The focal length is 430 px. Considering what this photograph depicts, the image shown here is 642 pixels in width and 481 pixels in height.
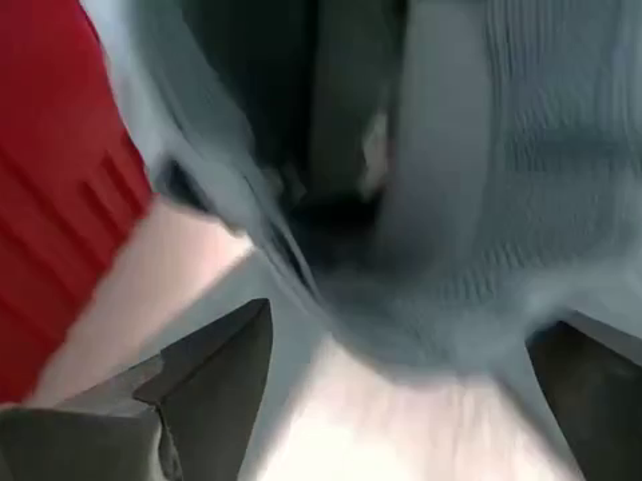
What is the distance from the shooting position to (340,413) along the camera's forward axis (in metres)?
0.209

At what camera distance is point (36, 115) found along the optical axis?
0.866ft

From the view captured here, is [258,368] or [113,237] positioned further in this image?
[113,237]

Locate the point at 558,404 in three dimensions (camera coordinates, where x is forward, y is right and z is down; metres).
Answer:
(0.086, 0.050, 0.034)

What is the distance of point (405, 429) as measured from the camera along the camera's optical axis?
0.193 m

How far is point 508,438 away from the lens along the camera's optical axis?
17.6 cm

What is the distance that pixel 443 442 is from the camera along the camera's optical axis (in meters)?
0.184

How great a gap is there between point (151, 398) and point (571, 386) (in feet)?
0.249

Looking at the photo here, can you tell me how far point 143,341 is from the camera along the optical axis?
0.940 feet

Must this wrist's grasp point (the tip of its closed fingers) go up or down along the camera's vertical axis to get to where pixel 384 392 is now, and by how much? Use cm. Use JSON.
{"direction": "down", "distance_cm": 5.4}

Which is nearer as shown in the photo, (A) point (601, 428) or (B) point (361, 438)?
(A) point (601, 428)

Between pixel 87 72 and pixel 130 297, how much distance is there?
15.7 centimetres

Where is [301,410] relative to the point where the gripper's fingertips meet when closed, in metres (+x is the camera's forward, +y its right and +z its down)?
(0.108, -0.029, 0.065)

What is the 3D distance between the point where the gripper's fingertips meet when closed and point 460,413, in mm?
111

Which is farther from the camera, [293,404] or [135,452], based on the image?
[293,404]

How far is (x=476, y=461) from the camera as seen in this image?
0.174m

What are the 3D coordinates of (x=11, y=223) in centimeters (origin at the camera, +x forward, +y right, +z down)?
(24.9, -16.8, -0.9)

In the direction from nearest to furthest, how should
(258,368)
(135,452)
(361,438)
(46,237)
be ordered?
(135,452), (258,368), (361,438), (46,237)

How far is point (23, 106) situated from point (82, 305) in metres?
0.128

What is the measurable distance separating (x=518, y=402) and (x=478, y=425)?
0.021m

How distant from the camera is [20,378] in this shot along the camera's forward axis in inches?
10.08

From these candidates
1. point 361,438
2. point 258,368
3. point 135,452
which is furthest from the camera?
point 361,438

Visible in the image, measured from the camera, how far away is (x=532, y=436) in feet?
0.569

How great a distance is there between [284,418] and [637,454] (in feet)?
0.575

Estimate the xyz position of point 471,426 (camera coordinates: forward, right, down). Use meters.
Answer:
(0.185, 0.067, 0.083)

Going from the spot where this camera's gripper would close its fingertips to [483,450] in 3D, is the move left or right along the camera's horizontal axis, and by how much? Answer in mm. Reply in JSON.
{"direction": "right", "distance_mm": 49}

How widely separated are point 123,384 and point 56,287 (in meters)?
0.255
